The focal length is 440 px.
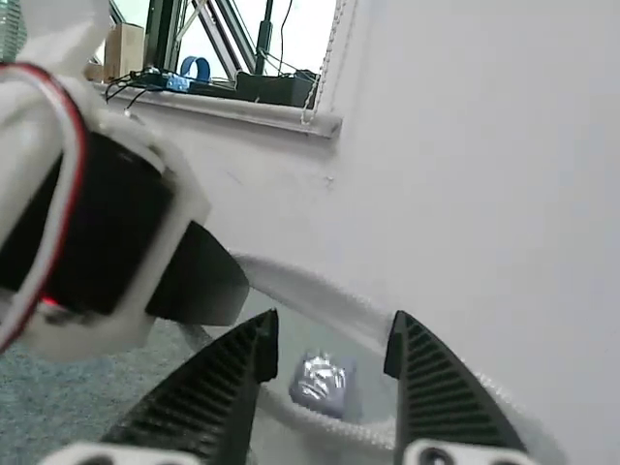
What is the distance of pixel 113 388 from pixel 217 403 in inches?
12.10

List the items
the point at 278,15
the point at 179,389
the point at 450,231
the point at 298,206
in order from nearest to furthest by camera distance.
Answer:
1. the point at 179,389
2. the point at 450,231
3. the point at 298,206
4. the point at 278,15

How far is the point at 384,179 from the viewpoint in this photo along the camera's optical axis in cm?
55.8

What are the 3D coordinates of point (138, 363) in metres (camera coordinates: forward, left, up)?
(0.382, 0.157, -0.114)

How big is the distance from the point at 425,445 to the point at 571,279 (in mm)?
370

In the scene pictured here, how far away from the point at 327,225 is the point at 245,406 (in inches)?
20.27

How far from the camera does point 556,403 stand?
0.370m

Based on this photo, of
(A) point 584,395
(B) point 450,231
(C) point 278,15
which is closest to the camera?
(A) point 584,395

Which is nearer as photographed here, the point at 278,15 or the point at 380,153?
the point at 380,153

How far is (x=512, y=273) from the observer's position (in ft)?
1.353

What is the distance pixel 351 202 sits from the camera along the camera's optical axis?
0.586 meters

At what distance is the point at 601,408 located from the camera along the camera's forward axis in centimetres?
35.0

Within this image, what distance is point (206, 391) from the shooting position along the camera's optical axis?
0.091m

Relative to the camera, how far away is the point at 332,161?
63.2cm

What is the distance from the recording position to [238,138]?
0.804m

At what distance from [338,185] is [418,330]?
0.505 metres

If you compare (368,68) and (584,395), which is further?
(368,68)

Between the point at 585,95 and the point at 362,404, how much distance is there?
34.8 cm

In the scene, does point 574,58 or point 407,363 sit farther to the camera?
point 574,58

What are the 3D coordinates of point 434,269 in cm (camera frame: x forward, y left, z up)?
(46.6, -12.4, -3.9)

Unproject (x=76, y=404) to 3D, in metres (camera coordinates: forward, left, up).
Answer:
(0.323, 0.179, -0.126)

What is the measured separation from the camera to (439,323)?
0.451 metres

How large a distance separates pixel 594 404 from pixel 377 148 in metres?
0.364
